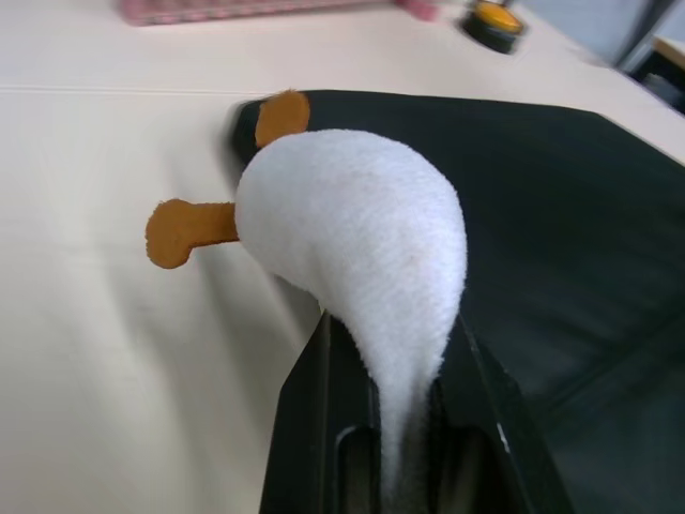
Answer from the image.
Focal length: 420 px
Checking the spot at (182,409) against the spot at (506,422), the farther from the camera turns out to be the spot at (182,409).
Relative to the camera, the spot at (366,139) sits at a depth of 3.2 inches.
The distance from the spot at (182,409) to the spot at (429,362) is 4.7 inches.
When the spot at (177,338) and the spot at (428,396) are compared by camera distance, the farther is the spot at (177,338).
